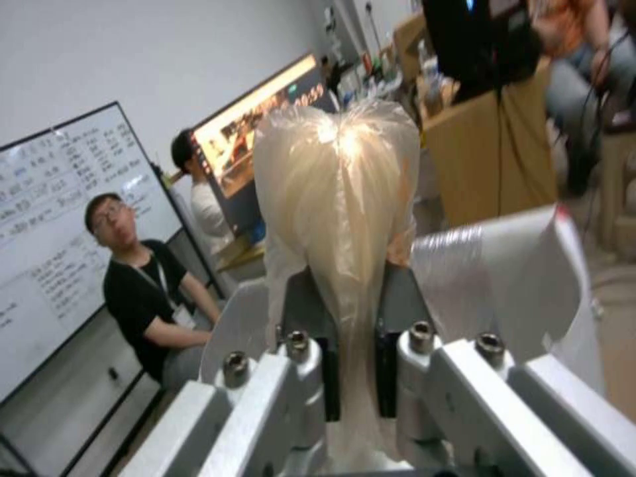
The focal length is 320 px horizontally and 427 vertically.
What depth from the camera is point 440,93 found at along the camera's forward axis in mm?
1353

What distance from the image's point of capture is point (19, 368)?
162.9 cm

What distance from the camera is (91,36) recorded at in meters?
2.17

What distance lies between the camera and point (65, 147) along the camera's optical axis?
1887mm

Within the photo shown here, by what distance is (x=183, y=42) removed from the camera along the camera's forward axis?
107.63 inches

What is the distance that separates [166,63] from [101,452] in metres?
2.15

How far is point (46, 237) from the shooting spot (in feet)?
5.80

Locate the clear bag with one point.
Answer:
(338,199)

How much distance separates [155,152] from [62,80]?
2.015 ft

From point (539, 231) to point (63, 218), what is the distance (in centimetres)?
227.4

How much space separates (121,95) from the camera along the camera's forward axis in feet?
7.47

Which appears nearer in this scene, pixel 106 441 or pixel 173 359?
pixel 173 359

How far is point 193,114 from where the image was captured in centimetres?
272.0

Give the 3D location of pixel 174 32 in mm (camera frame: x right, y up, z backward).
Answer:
(-1180, 1311, -2677)

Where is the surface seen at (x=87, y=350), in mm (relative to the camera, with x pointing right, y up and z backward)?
(-1443, -503, -2029)

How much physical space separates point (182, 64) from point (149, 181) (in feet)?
3.01

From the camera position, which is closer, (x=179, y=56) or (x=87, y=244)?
(x=87, y=244)

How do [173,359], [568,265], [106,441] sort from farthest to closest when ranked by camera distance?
1. [106,441]
2. [173,359]
3. [568,265]
